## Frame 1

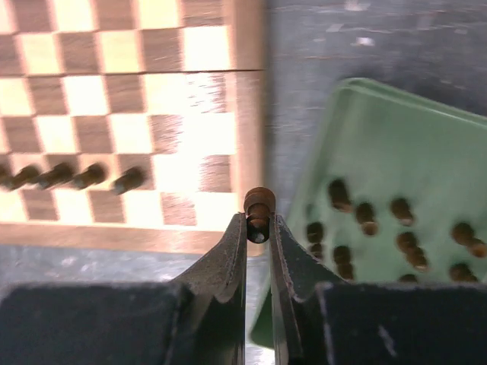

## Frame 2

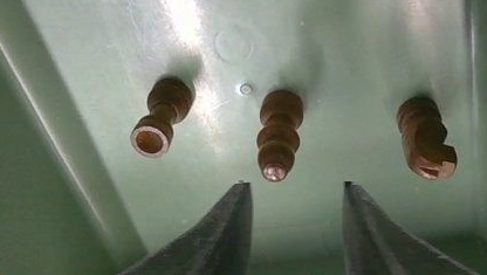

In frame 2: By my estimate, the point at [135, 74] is 0.20 m from the camera.
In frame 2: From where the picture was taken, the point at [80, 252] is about 0.23 m away.
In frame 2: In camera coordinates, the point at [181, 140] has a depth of 0.21 m.
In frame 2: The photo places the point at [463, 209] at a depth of 0.22 m.
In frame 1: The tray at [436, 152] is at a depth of 0.24 m.
